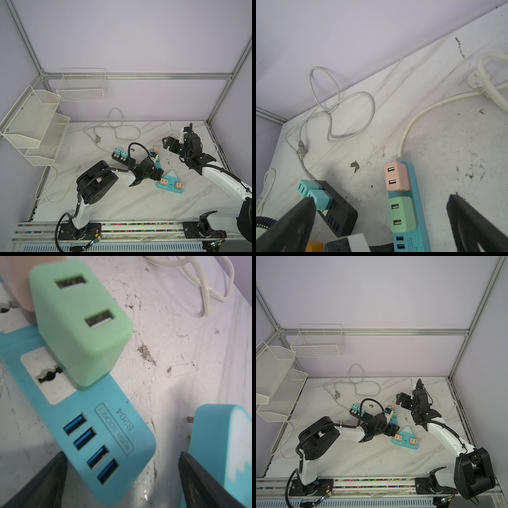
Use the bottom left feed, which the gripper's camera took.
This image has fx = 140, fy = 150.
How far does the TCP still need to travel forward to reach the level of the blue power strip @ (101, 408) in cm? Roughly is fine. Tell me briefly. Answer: About 1 cm along the axis.
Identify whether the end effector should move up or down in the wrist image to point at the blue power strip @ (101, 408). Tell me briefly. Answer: In the picture, up.
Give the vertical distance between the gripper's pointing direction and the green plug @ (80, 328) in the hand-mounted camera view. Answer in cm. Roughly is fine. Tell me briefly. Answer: A correction of 8 cm up.
